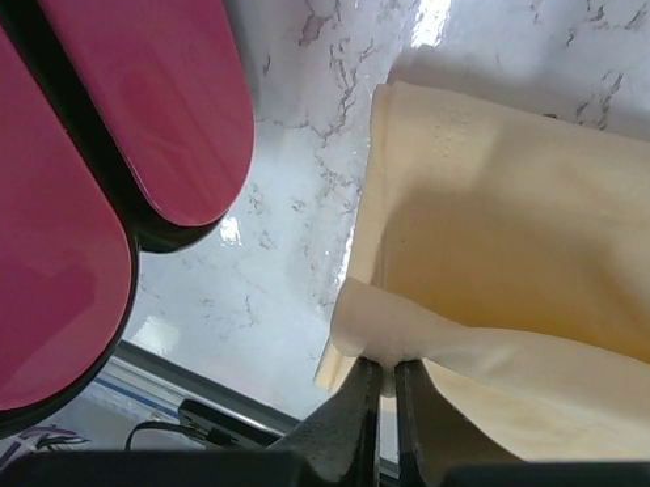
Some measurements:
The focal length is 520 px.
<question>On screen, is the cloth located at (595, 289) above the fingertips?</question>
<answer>Yes.</answer>
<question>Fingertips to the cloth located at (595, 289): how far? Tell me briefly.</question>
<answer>Around 72 mm, I'd say.</answer>
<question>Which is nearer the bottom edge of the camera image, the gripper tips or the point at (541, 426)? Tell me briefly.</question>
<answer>The point at (541, 426) is closer to the bottom edge than the gripper tips.</answer>
